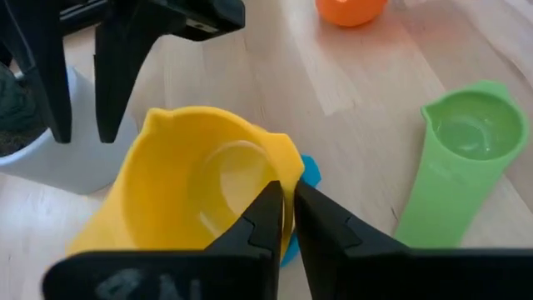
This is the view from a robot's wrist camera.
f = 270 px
- What's the depth of the white pot at (77, 167) in this frame in centimetres?
- 21.5 cm.
- From the wrist cam's point of view, where is the green cup at (476, 129) relative to the gripper's aim, horizontally and vertically in centimetres?
- Right 12.8 cm / up 0.7 cm.
- My fingers vs the white pot at (77, 167): how far apart, left to right in centimetres?
- Left 16.4 cm.
- if the hand moves 4 cm straight ahead, does it still fall short of the green cup at (476, 129)
- Yes.
